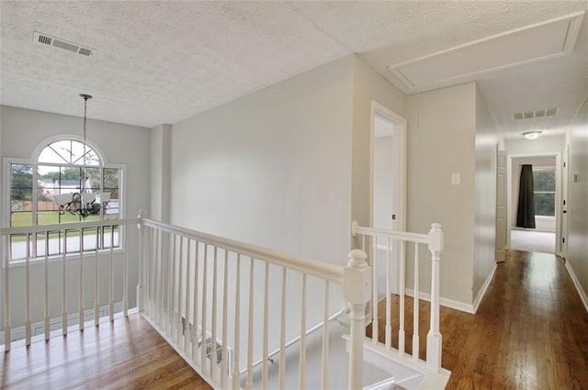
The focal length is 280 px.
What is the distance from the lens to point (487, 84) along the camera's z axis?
2.89 metres

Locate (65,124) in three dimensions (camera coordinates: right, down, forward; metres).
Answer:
(-3.69, -1.14, 4.45)

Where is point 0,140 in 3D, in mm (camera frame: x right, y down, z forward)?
(-4161, -768, 3902)

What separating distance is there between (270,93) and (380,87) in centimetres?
121

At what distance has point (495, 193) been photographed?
4082 millimetres

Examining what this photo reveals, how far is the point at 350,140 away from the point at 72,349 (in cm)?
282

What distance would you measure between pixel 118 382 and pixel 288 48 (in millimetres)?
2771

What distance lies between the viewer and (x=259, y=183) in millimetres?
3303

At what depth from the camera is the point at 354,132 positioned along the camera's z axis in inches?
94.6

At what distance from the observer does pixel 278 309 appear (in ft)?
10.2

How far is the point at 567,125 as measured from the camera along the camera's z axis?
4605 mm

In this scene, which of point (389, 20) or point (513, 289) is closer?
point (389, 20)

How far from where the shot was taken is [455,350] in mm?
2084

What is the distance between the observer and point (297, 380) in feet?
9.14

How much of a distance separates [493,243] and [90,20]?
529 centimetres

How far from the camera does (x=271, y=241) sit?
10.3 ft

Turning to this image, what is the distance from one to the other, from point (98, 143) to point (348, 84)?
178 inches

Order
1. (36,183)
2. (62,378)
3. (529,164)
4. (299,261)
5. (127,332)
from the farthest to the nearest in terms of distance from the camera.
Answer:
(529,164) > (36,183) > (127,332) > (62,378) > (299,261)

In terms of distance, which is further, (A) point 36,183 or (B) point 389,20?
(A) point 36,183

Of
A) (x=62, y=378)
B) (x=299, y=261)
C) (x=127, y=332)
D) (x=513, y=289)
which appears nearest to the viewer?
(x=299, y=261)

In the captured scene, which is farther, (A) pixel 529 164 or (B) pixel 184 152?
(A) pixel 529 164

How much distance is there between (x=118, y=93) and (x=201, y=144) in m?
1.24

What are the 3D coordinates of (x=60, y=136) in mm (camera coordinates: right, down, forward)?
(-3746, -942, 4410)
